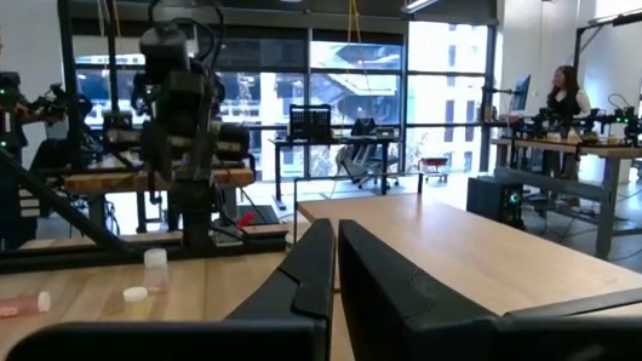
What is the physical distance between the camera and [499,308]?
26.0 cm

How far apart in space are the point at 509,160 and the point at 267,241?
351.4 cm

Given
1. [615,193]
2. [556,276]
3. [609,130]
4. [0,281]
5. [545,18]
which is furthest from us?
[545,18]

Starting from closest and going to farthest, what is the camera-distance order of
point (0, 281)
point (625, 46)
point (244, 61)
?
point (0, 281)
point (625, 46)
point (244, 61)

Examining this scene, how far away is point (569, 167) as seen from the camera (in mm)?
3356

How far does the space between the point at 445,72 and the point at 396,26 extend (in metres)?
0.872

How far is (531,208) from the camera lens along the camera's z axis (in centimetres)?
373.8

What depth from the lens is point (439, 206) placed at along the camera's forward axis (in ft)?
1.781

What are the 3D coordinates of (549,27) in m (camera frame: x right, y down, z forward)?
(2.817, -1.895, 4.890)

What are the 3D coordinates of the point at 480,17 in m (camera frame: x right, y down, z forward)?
(2.036, -2.090, 5.050)

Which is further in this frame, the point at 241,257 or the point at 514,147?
the point at 514,147

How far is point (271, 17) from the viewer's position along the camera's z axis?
14.710 feet

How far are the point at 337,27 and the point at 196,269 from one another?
14.625 ft

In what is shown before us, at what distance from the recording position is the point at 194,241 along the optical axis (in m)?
0.729

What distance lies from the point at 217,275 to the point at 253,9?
14.185 feet

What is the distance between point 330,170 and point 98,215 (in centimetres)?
345.0

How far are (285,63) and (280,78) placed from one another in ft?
0.589

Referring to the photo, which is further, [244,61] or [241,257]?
[244,61]

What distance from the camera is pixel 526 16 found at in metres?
4.860

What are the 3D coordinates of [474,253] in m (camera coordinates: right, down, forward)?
(0.138, 0.066, 0.363)

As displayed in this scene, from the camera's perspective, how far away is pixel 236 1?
4330 mm

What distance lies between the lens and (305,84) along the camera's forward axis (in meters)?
4.705

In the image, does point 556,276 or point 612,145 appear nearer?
point 556,276
